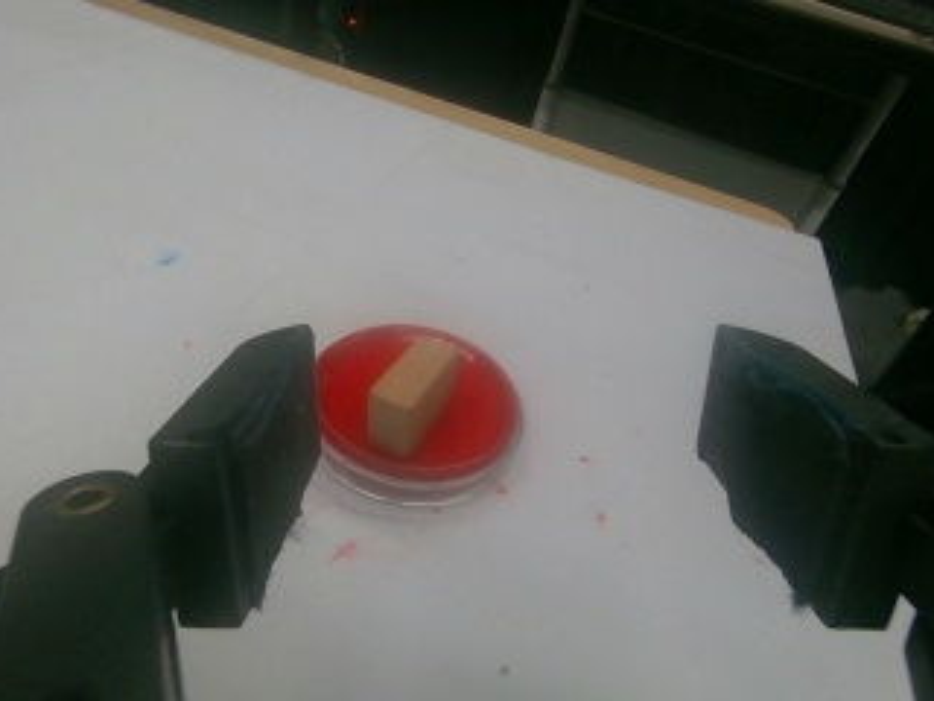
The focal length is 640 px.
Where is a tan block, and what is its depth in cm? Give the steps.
Location: (410, 389)
Edges: (379, 441), (445, 342)
Apparent size = sqrt((445 - 379)^2 + (441 - 342)^2) = 119 px
Physical size: about 4.0 cm
Distance = focal length * physical size / apparent size = 640 * 4.0 / 119 = 21.5 cm
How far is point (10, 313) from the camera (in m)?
0.237
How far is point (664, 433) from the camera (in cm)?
26.2
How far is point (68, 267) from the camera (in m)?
0.264
